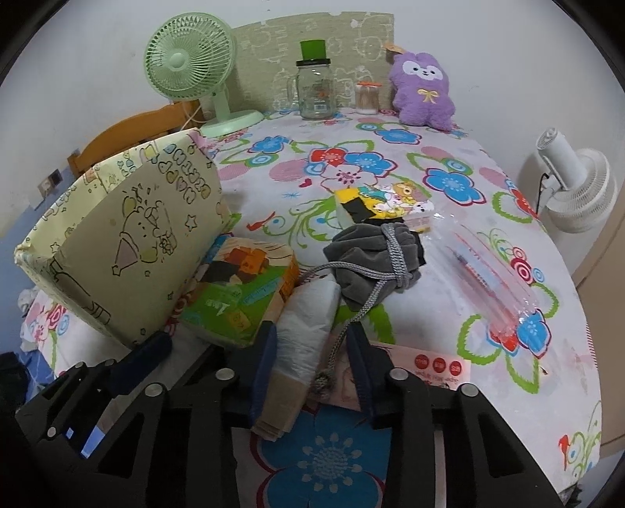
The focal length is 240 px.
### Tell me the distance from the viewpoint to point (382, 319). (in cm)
14 centimetres.

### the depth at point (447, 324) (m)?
0.13 metres.

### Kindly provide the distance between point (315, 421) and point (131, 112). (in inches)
40 inches.

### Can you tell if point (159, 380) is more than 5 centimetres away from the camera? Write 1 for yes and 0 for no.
1

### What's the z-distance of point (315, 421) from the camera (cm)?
11 centimetres.

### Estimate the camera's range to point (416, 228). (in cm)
18 centimetres.

